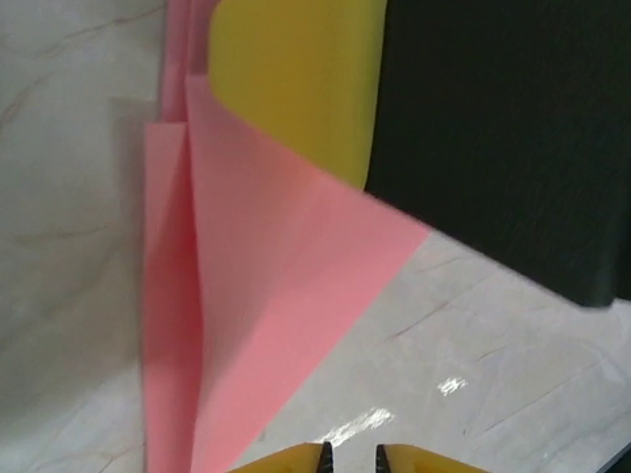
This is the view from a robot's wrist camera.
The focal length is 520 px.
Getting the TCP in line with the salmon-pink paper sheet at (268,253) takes 19mm left and 25mm up.
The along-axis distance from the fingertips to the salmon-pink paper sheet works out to 41mm.
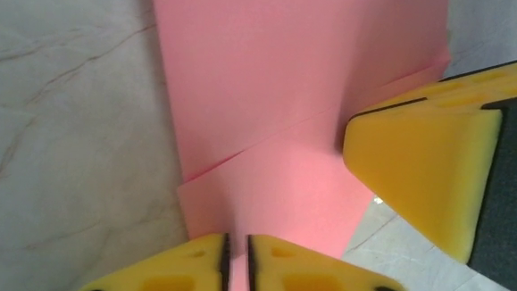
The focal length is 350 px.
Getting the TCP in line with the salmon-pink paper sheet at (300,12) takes 16mm right and 58mm up.
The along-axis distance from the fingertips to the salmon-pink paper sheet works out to 22mm.
